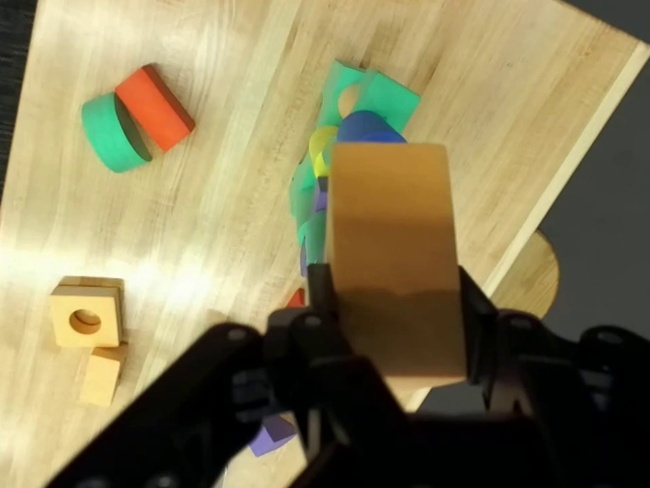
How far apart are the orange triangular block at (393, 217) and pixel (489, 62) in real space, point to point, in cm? 43.9 cm
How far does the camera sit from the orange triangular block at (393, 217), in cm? 16.1 cm
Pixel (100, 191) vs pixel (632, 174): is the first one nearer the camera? Yep
